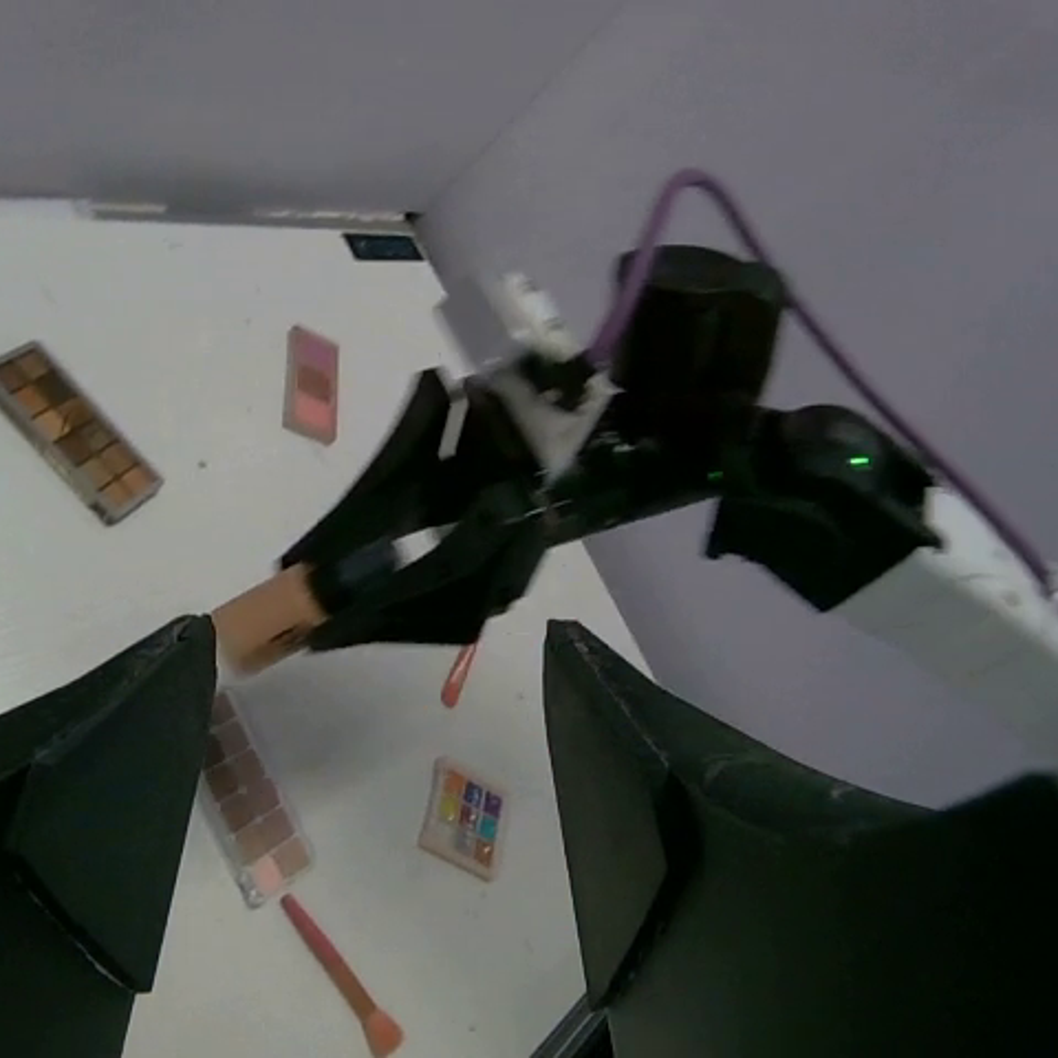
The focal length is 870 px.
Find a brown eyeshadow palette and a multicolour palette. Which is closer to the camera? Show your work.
Brown eyeshadow palette: at (34, 391), depth ≈ 57.0 cm
Multicolour palette: at (463, 825), depth ≈ 64.6 cm
Comparison: 57.0 < 64.6
Closer: brown eyeshadow palette
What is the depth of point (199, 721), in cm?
14.2
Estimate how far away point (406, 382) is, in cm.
82.8
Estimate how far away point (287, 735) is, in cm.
58.9
